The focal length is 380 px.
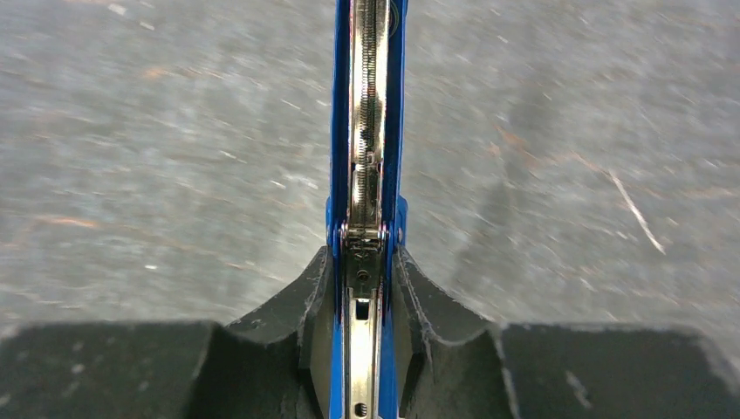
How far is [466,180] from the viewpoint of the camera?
12.18 inches

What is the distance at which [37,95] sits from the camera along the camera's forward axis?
1.371 feet

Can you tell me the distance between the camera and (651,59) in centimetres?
29.1

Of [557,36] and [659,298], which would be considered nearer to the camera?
[659,298]

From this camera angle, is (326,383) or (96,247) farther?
(96,247)

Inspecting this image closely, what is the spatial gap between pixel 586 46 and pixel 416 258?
0.722ft

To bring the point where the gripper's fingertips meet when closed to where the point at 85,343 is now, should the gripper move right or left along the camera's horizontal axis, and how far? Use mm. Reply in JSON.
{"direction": "left", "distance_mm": 23}

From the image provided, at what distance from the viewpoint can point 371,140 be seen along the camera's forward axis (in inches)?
4.76

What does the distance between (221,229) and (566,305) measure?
0.299 meters

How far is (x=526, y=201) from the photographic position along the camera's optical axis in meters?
0.298

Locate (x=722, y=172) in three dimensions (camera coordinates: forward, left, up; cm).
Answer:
(27.2, -25.8, 2.8)

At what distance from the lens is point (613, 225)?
0.282m

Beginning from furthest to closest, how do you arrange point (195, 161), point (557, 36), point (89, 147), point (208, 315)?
point (89, 147)
point (195, 161)
point (208, 315)
point (557, 36)

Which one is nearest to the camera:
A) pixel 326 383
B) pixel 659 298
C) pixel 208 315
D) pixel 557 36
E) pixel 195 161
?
pixel 326 383

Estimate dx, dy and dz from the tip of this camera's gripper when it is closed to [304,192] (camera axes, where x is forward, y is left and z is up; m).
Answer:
(0.188, 0.056, 0.033)

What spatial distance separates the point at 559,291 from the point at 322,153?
0.224 meters

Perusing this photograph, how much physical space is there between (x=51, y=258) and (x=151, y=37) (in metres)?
0.253

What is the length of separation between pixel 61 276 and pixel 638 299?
0.521 meters

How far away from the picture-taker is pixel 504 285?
29.3 centimetres

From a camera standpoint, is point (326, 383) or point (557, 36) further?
point (557, 36)

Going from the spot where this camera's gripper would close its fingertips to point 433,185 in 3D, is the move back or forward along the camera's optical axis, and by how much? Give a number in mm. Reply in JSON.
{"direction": "forward", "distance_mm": 165}

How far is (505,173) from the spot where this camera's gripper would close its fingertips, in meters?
0.196

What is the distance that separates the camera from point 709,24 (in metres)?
0.286

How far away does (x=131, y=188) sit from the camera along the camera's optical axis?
0.377 metres

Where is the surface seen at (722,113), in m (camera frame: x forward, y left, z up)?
(0.277, -0.262, 0.072)

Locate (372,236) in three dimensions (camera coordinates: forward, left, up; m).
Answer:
(0.125, -0.001, -0.008)

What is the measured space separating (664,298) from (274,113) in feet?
1.148
